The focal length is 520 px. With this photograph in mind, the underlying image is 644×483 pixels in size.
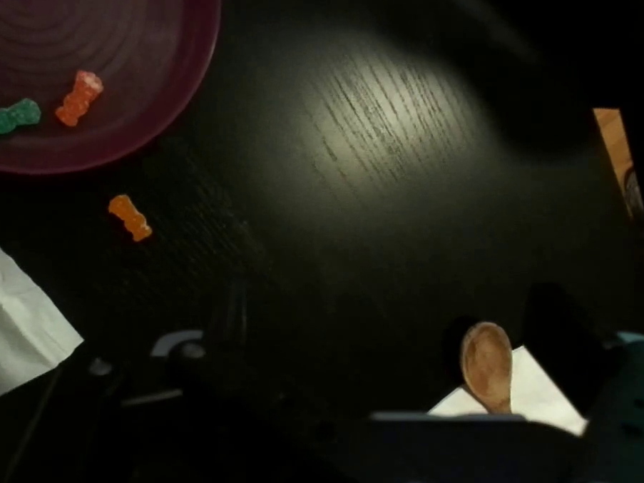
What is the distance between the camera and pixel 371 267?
37.4 centimetres

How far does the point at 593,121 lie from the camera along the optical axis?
16.45 inches

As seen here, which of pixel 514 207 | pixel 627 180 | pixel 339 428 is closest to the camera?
pixel 339 428

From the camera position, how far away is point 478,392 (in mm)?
433

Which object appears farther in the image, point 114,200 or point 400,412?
point 400,412

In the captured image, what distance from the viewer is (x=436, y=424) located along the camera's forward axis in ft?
0.318

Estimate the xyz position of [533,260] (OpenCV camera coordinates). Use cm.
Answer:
(16.8, 1.5, 43.2)

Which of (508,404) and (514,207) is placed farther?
(508,404)

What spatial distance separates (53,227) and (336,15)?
0.682ft

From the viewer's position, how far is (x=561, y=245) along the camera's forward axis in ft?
1.440

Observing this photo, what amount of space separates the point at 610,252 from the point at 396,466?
0.453 metres

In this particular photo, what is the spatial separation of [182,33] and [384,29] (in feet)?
0.415

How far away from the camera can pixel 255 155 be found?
0.320 meters

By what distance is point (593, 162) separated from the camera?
0.428m

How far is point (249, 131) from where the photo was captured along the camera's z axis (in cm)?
31.5

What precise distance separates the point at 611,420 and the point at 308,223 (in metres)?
0.265

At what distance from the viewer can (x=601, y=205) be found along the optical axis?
17.48 inches

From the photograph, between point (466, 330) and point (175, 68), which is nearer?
point (175, 68)

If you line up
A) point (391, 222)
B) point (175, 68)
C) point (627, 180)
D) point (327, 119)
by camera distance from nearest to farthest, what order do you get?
point (175, 68), point (327, 119), point (391, 222), point (627, 180)

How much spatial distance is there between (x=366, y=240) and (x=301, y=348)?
8.9cm

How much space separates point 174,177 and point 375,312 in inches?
6.87

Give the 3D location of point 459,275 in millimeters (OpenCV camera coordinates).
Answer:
(104, 26, 407)

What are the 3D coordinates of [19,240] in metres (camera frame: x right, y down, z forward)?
(-0.168, 0.000, 0.279)
